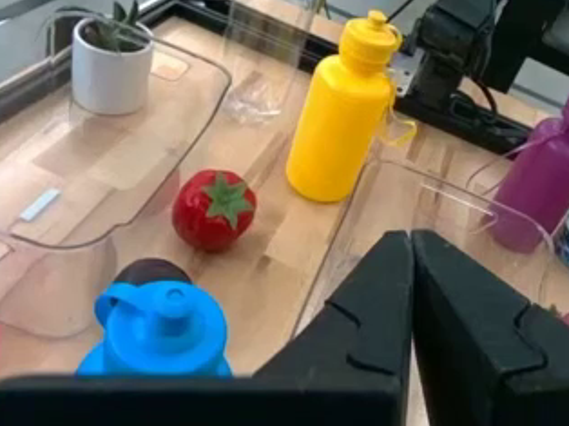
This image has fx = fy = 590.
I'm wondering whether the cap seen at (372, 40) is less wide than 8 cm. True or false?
true

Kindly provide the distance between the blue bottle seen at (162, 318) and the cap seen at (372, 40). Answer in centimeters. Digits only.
33.3

